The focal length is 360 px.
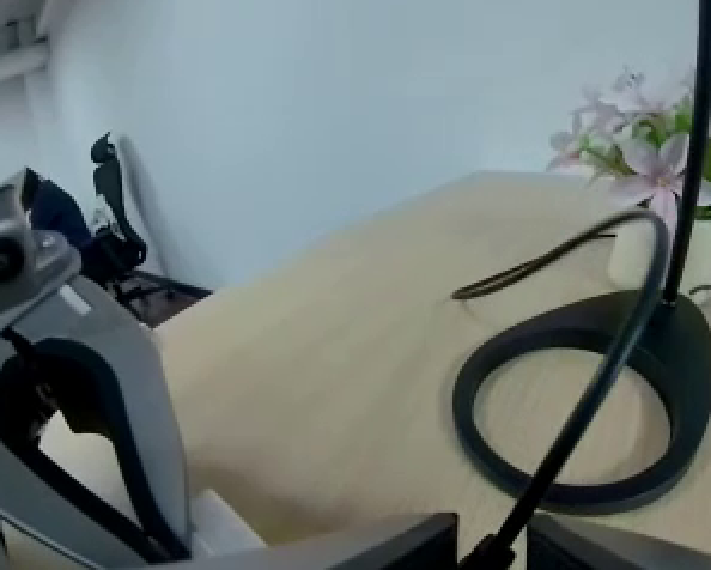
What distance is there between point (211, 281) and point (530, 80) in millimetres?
1965

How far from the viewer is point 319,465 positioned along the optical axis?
0.629ft

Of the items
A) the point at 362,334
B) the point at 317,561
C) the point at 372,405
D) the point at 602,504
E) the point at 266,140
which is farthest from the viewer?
the point at 266,140

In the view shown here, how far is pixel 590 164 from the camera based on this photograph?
0.251 meters

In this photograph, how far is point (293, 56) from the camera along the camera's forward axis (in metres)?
1.111

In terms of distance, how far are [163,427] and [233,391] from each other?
0.149 meters

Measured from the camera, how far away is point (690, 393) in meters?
0.137

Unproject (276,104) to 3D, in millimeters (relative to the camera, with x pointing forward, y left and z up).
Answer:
(1242, 289, 607)

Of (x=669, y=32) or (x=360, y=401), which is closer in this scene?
(x=360, y=401)

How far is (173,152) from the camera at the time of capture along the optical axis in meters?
1.864

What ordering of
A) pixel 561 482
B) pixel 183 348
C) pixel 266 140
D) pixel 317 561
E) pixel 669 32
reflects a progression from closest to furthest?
pixel 317 561
pixel 561 482
pixel 183 348
pixel 669 32
pixel 266 140

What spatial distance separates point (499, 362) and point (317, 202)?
1163 millimetres

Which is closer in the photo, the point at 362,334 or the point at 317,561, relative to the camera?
the point at 317,561

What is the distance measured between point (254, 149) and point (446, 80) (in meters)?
0.833

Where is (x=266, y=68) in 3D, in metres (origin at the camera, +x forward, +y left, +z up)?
(1.207, 0.330, 0.722)

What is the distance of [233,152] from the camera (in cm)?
151.5

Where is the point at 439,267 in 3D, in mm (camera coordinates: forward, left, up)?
(381, -87, 20)

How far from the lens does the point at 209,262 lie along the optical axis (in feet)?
6.890

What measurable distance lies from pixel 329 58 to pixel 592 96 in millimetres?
972

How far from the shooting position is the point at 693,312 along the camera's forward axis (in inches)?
7.37

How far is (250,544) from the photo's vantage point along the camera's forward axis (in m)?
0.130

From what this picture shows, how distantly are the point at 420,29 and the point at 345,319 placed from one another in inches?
32.70

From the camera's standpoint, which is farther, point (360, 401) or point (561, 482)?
point (360, 401)
